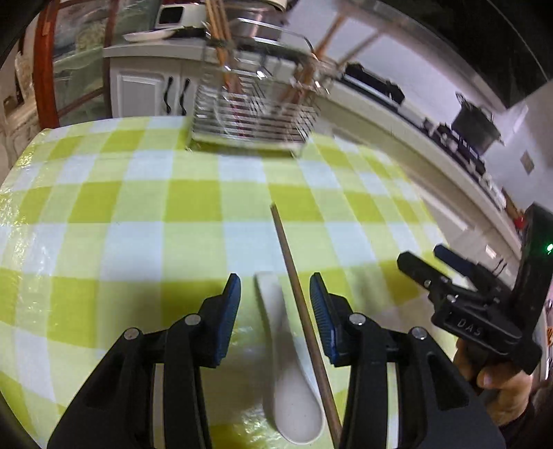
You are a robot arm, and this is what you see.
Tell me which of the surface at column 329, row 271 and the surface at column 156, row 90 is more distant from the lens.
The surface at column 156, row 90

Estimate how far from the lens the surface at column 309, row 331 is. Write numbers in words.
Sixteen centimetres

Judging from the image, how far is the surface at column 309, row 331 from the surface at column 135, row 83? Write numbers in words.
Eighty-three centimetres

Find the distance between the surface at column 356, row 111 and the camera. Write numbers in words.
Forty centimetres

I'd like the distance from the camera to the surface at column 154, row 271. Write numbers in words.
Fifteen centimetres

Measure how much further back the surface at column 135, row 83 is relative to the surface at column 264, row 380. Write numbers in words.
Thirty-six centimetres

